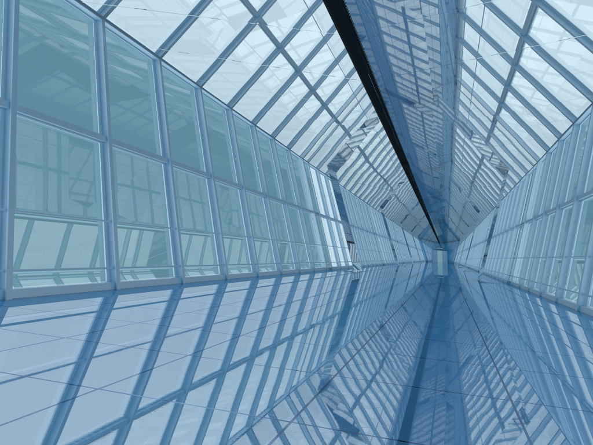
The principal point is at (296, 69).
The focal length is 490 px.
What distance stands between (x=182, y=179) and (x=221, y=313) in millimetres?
31991

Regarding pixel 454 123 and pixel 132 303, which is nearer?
pixel 132 303

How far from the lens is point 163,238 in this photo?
34.5m

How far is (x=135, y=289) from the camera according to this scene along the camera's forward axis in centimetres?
733

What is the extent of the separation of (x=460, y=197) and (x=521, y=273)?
1086 centimetres

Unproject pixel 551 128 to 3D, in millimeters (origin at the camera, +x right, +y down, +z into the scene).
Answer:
(7168, 1649, 13777)

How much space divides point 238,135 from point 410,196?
52.0 feet

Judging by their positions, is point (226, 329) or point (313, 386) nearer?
point (313, 386)

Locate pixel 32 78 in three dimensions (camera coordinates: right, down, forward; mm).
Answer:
(-25685, 865, 47741)

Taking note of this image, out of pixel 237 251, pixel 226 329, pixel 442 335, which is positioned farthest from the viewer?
pixel 237 251

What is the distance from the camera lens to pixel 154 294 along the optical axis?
6.88 metres

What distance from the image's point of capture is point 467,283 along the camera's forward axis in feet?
53.9

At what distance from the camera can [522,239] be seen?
1818 centimetres

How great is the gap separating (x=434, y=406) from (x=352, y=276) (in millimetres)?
14151

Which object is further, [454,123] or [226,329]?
[454,123]

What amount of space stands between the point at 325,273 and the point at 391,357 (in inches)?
555

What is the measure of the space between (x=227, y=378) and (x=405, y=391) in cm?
102

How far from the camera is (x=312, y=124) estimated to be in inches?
533

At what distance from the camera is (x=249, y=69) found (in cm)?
981

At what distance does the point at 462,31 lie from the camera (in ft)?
23.4

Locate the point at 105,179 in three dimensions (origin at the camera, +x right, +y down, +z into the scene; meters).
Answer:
(-3.04, 1.76, 7.82)

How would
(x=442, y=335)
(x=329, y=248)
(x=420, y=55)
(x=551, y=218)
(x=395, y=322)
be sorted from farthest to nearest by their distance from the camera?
(x=551, y=218)
(x=329, y=248)
(x=420, y=55)
(x=395, y=322)
(x=442, y=335)

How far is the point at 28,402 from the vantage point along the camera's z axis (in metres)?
2.19
